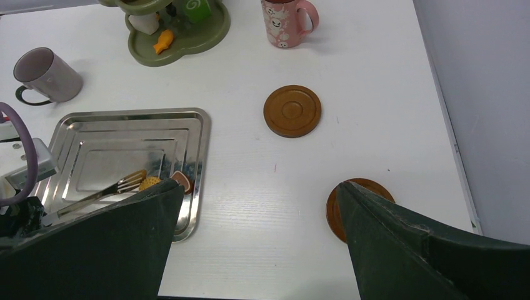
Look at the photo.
Would you say the brown coaster @ (293, 107) is less than 20 inches from the gripper's fingertips? Format: JSON
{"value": true}
sideways offset the pink mug vs gripper
Give it in inches. Format: JSON Count left as positive.
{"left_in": -1.6}
fingertips to the pink mug, forward component along the gripper's pointing direction only? Give it in inches. Format: JSON
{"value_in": 16.7}
